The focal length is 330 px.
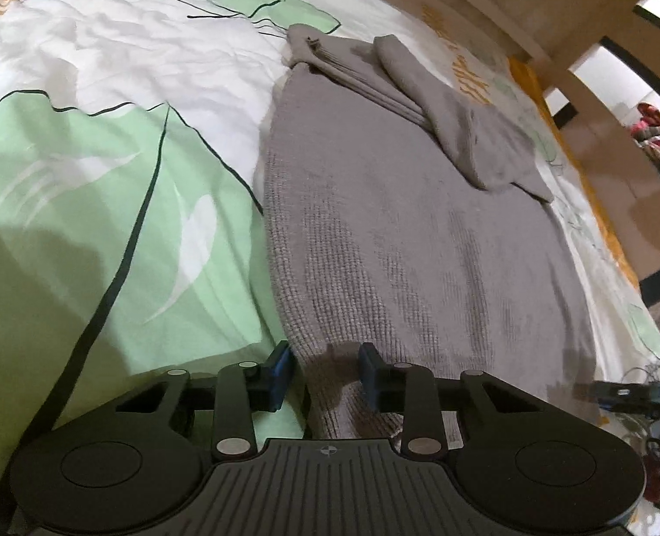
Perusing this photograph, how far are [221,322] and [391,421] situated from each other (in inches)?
3.55

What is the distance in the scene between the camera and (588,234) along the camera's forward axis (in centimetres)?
50.0

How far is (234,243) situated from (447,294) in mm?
136

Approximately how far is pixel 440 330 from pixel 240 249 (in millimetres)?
122

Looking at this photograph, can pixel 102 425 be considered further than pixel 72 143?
No

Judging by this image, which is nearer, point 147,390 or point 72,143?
point 147,390

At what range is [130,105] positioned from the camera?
0.526ft

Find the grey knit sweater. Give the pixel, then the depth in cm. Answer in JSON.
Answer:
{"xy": [397, 230], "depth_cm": 20.4}

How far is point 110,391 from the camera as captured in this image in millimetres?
96

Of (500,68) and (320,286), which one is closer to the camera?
(320,286)

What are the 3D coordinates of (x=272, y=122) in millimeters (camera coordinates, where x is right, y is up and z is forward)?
(-39, 99, 201)

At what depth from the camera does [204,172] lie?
6.17 inches

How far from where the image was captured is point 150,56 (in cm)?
19.2

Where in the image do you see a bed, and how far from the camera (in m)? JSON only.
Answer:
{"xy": [92, 170], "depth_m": 0.129}

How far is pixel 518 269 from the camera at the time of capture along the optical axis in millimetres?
267

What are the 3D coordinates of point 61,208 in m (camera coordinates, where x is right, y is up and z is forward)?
(-0.127, 0.030, 0.113)

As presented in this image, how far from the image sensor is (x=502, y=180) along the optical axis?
0.335 m

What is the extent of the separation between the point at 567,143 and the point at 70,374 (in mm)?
1342

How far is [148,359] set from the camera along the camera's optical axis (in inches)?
4.39
